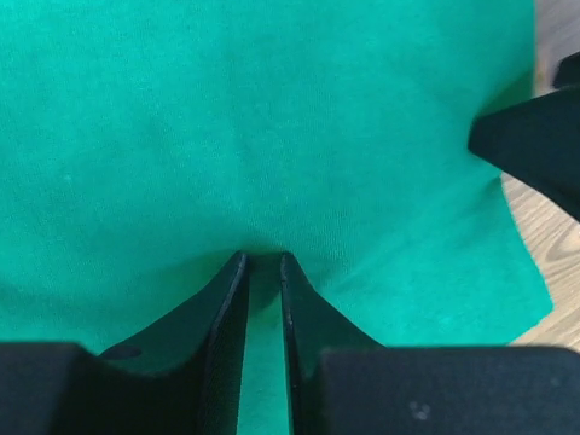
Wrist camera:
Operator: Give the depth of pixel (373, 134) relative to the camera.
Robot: About 6.2 inches
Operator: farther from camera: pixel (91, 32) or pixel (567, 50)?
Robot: Pixel (567, 50)
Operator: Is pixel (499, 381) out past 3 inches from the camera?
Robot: No
